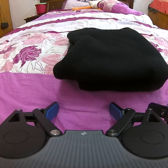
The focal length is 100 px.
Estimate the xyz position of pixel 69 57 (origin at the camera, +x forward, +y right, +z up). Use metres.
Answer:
(0.128, -0.020, 0.036)

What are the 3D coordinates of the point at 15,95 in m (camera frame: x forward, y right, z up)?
(0.149, -0.129, -0.022)

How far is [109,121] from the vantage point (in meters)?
0.14

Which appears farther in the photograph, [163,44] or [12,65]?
[163,44]

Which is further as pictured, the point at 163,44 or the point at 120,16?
the point at 120,16

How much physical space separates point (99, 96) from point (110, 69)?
5.4 centimetres

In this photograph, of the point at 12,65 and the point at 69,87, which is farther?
the point at 12,65

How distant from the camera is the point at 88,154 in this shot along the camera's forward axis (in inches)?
1.68

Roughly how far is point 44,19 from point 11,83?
111.2cm

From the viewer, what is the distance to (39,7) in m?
1.38

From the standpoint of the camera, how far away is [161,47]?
0.28 meters

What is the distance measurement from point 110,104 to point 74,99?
5.7 centimetres

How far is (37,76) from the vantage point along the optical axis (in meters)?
0.18

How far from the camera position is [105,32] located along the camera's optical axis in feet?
0.67

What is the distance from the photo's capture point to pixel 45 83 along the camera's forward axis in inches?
6.70

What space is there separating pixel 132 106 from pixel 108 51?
102mm

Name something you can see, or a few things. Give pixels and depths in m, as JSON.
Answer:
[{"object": "floral bedspread", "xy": [26, 54], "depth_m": 0.225}]

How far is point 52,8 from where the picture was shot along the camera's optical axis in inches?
59.21
